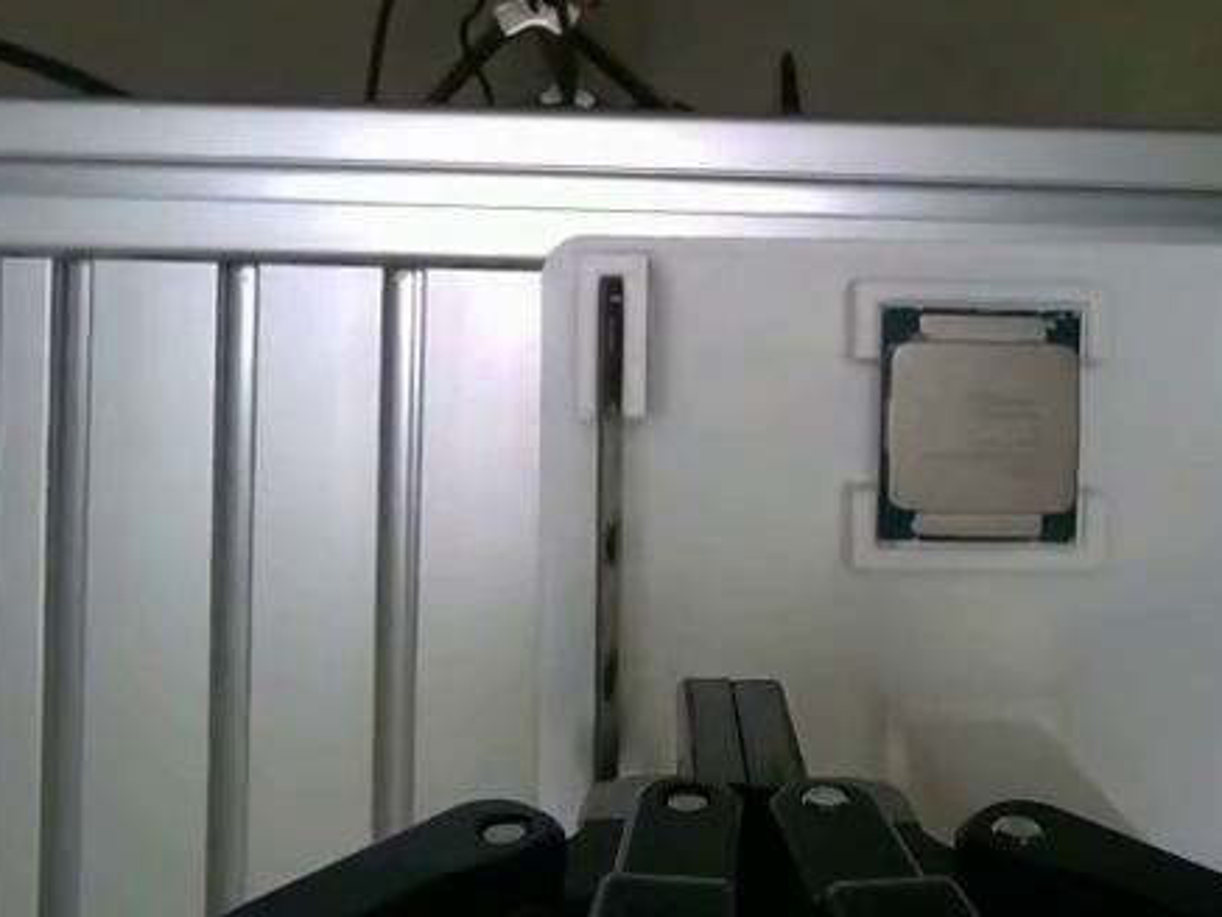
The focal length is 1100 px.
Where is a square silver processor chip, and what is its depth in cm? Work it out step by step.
Pixel: (980, 423)
Edges: (887, 425), (1074, 430)
Size in pixels = sqrt((1074 - 887)**2 + (430 - 425)**2) = 187 px
Real size ~ 4.1 cm
Distance = focal length * real size / size in pixels = 1100 * 4.1 / 187 = 24.1 cm
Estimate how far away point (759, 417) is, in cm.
25.4
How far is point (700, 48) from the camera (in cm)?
111.1
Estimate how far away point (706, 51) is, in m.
1.111
